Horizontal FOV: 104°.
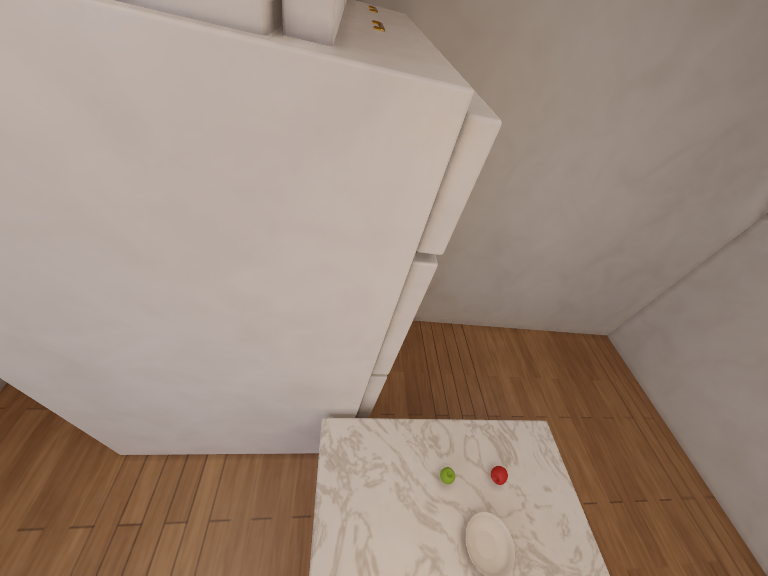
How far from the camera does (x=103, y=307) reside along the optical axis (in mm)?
1043

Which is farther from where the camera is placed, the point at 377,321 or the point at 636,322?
the point at 636,322

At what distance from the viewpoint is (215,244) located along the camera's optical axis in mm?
873

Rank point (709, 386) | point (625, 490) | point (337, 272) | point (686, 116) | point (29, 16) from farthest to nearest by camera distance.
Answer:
1. point (709, 386)
2. point (625, 490)
3. point (686, 116)
4. point (337, 272)
5. point (29, 16)

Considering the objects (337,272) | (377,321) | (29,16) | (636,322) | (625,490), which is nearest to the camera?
(29,16)

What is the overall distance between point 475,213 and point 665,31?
1.476m

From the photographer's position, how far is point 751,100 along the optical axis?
2058mm

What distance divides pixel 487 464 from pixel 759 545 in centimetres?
305.5

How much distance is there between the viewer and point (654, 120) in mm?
2118

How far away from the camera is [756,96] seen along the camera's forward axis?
80.35 inches

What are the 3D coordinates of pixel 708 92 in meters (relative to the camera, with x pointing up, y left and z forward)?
(1.309, -2.172, 2.005)

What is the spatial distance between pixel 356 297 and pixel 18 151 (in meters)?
0.887

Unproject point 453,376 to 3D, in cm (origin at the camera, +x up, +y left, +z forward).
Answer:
(-97.2, -76.4, 329.1)

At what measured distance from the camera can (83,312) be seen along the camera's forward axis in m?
1.056

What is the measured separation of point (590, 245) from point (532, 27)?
6.676 feet

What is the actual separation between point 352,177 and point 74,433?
3.082 meters

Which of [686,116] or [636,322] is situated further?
[636,322]

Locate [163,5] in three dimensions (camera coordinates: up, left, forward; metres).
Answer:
(0.495, 0.387, 0.525)

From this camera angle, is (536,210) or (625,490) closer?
(536,210)

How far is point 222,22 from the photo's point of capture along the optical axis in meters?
0.546

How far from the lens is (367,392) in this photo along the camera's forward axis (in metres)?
1.827

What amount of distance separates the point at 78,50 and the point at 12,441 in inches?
122.81

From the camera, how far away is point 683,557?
2.549m
